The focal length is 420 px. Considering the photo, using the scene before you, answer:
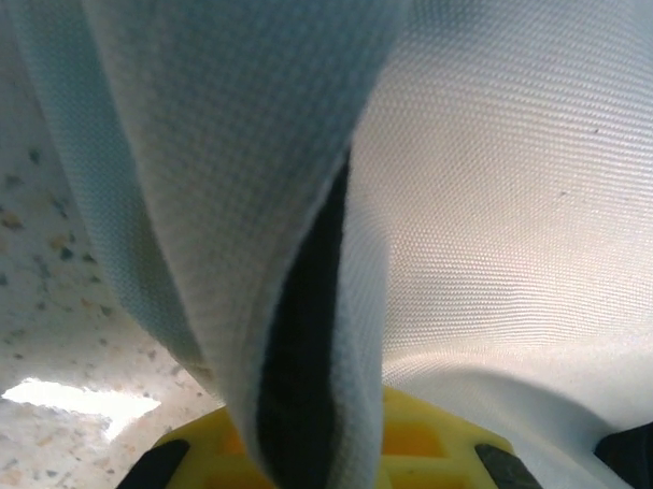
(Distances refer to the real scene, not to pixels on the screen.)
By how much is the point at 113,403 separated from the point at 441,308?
8.3 cm

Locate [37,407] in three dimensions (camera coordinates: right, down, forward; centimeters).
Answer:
(-6.2, 3.5, 8.9)

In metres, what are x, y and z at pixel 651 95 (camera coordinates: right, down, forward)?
(0.074, -0.034, 0.095)

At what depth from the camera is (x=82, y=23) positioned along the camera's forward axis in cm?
6.9

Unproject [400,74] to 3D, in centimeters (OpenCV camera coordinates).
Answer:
(1.5, -3.4, 8.2)

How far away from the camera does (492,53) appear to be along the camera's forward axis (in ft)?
0.273

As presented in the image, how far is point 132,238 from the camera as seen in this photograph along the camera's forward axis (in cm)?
7.7

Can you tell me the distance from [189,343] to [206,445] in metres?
0.024

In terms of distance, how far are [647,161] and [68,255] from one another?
0.132 meters

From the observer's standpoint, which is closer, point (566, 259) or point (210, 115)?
point (210, 115)

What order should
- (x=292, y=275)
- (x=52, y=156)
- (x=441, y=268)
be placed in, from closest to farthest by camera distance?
1. (x=292, y=275)
2. (x=52, y=156)
3. (x=441, y=268)

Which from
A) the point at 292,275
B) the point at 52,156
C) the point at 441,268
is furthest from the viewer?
the point at 441,268

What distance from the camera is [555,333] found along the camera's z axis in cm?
12.3

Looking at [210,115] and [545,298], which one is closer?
[210,115]

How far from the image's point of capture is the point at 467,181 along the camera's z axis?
0.310ft

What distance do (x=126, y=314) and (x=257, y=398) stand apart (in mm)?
52

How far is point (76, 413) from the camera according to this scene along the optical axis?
94mm

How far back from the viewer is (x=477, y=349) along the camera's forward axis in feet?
0.389

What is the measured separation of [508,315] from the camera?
0.113 metres

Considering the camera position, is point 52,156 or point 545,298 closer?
point 52,156

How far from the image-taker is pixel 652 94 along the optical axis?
95 mm

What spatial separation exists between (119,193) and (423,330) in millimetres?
76
